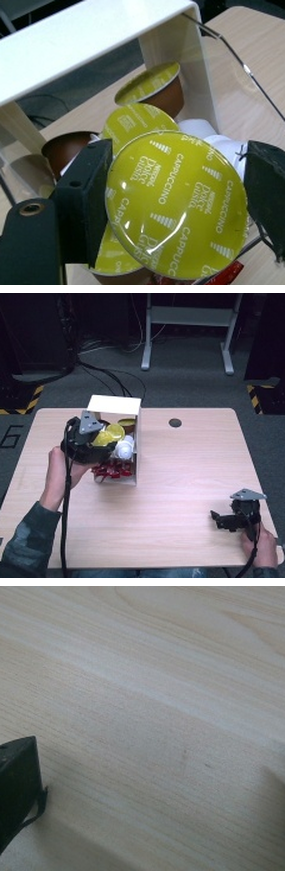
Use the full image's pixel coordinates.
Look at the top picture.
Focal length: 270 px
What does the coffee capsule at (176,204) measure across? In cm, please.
4.8 centimetres
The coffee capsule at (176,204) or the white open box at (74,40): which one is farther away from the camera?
The white open box
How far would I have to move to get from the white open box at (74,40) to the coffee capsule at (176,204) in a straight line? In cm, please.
11.4 centimetres
